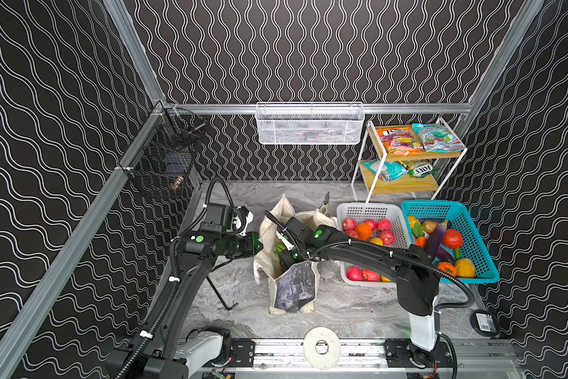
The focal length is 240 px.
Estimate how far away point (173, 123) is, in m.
1.00
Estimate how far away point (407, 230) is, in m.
0.94
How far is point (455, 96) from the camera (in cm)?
92.5
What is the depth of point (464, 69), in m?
0.86
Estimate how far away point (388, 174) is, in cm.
101.6
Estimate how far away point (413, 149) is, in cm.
83.4
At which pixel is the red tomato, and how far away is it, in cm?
(453, 239), 94.5 cm
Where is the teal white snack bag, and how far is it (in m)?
(391, 170), 1.016 m
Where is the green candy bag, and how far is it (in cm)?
(419, 169), 102.1 cm
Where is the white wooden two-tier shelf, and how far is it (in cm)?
(417, 157), 84.2 cm
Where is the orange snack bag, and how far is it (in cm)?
(400, 140), 84.4 cm
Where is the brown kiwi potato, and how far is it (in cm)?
(429, 226), 100.6 cm
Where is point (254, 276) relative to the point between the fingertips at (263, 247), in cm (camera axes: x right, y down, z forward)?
-1.8, 7.9, -4.4
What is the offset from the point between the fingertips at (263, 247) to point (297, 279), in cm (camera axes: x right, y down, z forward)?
10.7, 9.3, -2.7
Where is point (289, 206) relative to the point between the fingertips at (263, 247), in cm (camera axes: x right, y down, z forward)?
7.9, -12.7, 5.4
